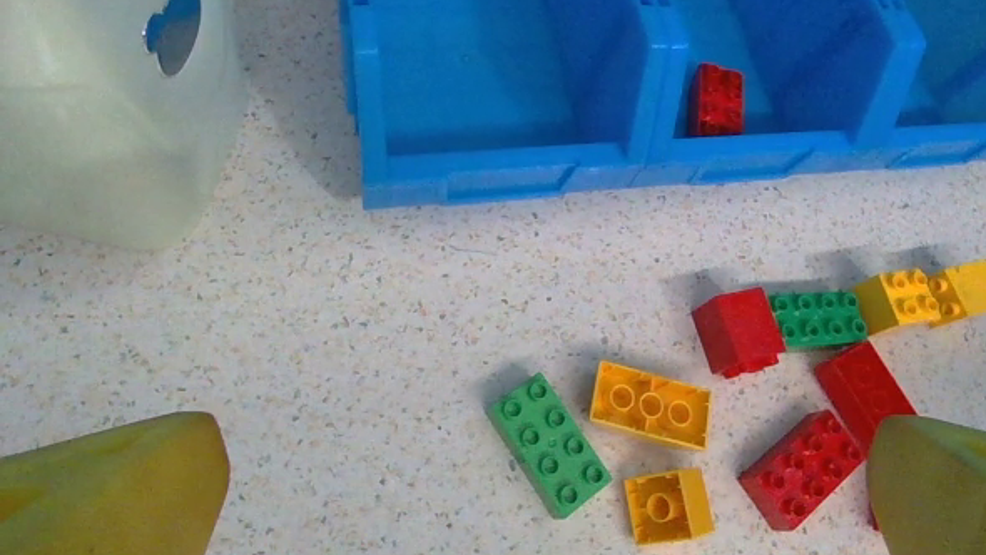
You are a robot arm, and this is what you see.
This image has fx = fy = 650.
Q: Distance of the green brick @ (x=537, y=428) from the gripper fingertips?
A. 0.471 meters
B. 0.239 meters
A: B
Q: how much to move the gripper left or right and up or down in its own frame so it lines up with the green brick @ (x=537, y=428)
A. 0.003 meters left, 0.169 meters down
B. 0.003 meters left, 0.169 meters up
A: A
